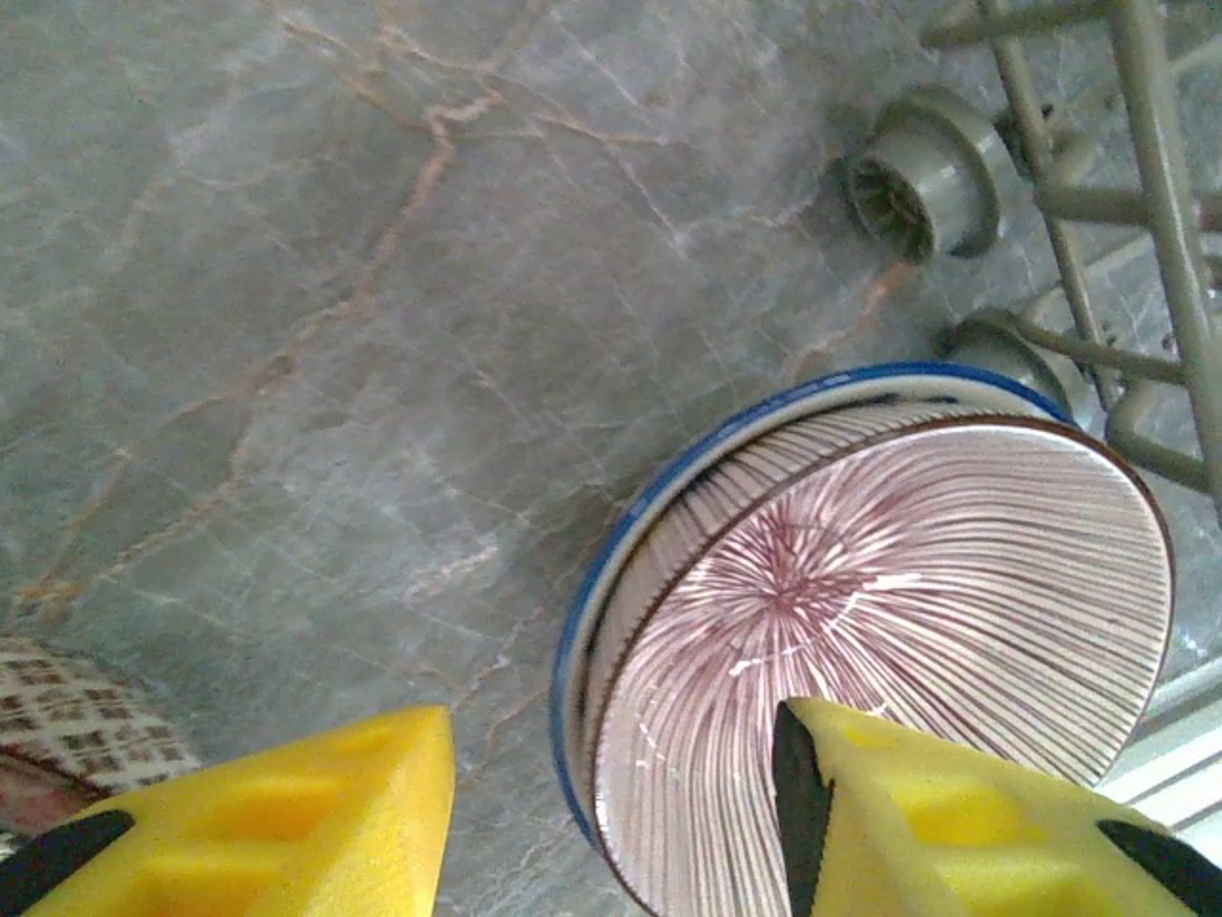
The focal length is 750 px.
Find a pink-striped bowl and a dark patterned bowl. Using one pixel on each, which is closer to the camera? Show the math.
Pink-striped bowl: pixel (898, 612), depth ~ 17.4 cm
Dark patterned bowl: pixel (67, 717), depth ~ 11.1 cm
Comparison: 11.1 < 17.4
Answer: dark patterned bowl
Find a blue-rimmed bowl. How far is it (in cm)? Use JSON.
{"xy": [583, 650], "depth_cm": 12.4}
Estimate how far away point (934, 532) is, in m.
0.162
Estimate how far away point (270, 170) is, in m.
0.136
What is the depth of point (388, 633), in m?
0.175
